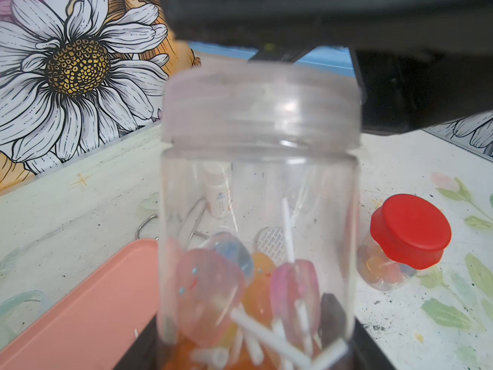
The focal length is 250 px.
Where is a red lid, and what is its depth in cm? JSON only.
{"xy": [411, 230], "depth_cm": 24.6}
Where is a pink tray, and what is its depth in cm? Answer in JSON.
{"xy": [75, 342], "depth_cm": 26.2}
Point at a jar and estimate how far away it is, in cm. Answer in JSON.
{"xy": [258, 204], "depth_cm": 5.5}
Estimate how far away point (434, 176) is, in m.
0.446
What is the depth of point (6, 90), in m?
0.375
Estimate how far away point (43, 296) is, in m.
0.297
